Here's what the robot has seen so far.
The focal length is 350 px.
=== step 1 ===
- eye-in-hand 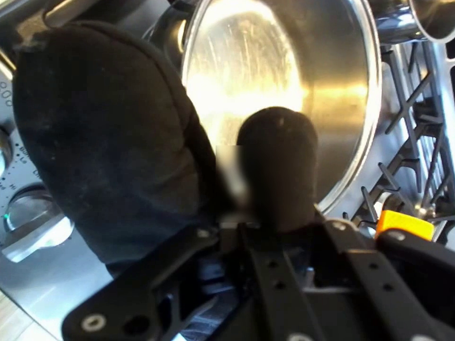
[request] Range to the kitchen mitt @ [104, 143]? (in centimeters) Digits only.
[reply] 14.2
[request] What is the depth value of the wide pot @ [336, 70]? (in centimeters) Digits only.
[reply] 35.1
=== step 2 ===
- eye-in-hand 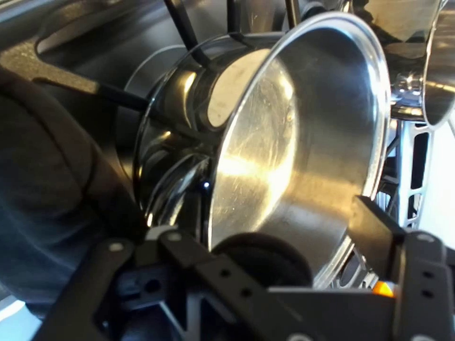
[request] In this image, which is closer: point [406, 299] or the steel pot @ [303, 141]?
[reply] point [406, 299]
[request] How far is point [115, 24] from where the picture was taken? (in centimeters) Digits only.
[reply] 26.5
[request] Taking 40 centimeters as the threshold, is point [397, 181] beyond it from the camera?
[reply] Yes.
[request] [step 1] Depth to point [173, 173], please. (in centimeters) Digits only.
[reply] 14.6
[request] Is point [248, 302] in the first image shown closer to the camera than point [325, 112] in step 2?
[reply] Yes.
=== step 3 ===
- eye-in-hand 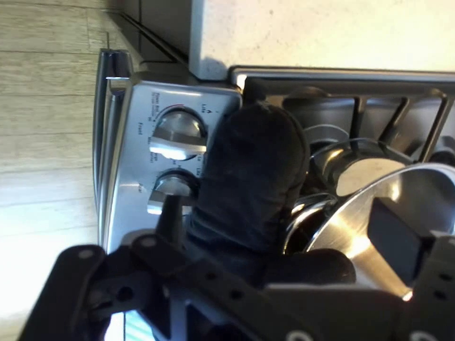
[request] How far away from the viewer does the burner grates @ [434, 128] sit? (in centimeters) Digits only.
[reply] 46.1
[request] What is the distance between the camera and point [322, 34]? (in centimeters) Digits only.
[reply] 37.0
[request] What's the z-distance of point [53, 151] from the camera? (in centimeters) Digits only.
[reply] 121.6
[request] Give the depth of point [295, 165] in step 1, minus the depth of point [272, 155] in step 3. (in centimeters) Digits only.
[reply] -17.6
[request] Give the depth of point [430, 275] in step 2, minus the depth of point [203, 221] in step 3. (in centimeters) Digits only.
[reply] -25.8
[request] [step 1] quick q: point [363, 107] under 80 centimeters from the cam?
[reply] Yes.
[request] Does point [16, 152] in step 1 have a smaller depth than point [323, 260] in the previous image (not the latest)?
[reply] Yes.
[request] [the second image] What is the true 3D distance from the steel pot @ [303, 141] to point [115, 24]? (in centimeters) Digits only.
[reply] 20.1
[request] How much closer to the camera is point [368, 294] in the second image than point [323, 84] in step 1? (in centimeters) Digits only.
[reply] 26.9
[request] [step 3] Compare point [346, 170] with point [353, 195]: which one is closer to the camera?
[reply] point [353, 195]
